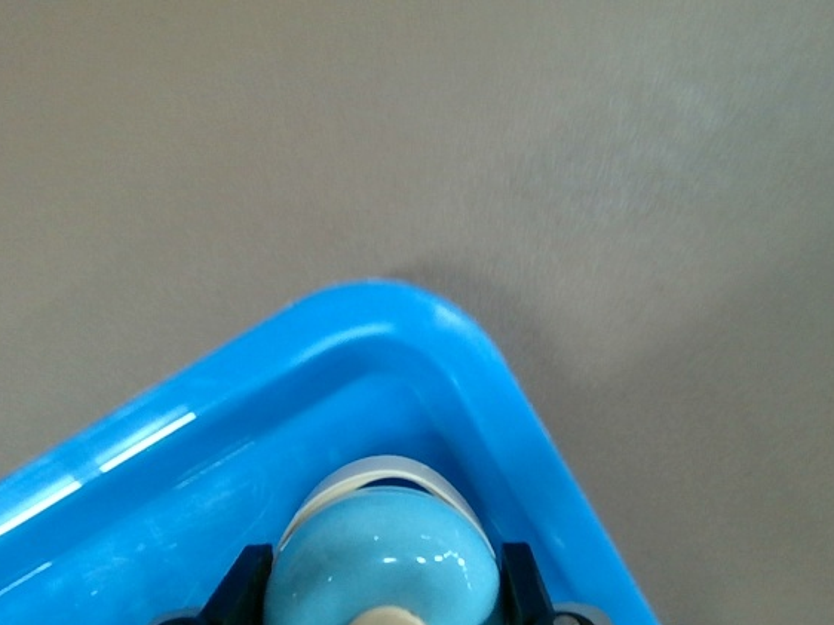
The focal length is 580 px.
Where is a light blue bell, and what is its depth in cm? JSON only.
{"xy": [382, 594], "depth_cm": 12.2}
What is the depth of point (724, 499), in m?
0.171
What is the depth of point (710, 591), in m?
0.171
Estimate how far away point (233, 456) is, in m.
0.172
